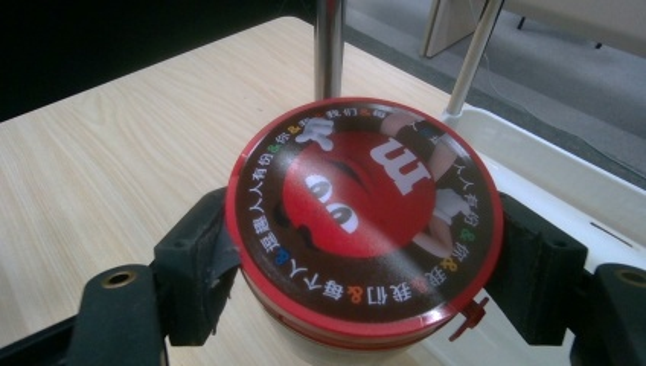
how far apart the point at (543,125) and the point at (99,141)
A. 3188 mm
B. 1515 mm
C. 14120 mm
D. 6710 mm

B. 1515 mm

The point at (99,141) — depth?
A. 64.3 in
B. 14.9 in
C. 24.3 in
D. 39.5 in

B. 14.9 in

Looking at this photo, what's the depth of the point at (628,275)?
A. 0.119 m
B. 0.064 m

B. 0.064 m

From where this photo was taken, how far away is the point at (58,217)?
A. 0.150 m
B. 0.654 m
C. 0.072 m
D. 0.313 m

D. 0.313 m

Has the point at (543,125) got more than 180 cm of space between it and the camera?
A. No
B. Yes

A. No

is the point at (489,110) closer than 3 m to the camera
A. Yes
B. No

A. Yes

